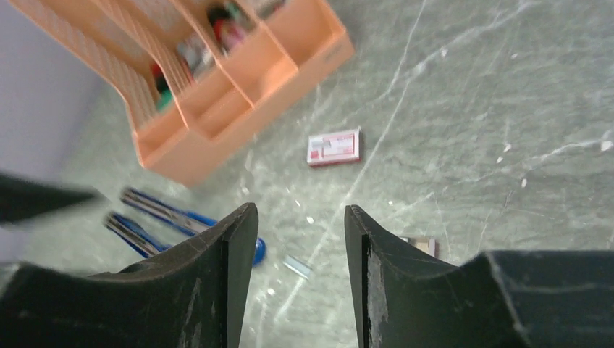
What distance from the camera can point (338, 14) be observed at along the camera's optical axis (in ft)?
1.64

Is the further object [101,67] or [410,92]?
[101,67]

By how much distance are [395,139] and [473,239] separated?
0.14 metres

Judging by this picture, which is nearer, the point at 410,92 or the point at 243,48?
the point at 410,92

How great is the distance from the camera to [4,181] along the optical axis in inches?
8.55

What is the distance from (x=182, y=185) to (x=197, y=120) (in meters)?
0.12

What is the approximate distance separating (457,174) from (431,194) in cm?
3.5

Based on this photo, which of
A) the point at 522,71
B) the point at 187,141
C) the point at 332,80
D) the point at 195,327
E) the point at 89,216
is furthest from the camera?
the point at 89,216

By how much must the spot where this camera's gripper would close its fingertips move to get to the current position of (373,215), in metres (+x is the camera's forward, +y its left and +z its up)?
(0.201, -0.073, -0.029)

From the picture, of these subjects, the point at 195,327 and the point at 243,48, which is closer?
the point at 195,327

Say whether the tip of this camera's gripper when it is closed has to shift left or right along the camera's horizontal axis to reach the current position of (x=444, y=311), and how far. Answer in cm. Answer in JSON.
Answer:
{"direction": "right", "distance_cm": 2.5}

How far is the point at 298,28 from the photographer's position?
439 millimetres

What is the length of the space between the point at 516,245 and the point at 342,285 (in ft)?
0.56

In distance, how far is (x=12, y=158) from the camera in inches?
24.53

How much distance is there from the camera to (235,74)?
446 mm

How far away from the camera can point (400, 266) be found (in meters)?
0.07

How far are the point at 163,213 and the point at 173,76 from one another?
0.719 ft

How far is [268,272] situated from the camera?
1.236ft

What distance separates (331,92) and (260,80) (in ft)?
0.37

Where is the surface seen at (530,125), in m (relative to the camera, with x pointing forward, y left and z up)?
(0.319, -0.223, 0.048)

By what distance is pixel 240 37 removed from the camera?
506 mm

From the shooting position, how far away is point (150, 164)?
0.42 meters

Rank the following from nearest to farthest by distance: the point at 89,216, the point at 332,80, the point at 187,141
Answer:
the point at 187,141 → the point at 332,80 → the point at 89,216

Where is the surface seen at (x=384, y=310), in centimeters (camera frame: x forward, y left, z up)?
(6.9, -1.6, -3.1)

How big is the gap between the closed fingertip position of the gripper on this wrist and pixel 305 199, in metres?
0.24

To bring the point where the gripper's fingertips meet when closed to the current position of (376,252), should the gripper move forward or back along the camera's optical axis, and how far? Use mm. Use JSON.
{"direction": "back", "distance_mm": 64}

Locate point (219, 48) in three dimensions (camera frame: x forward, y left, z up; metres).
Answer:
(0.525, 0.156, 0.207)
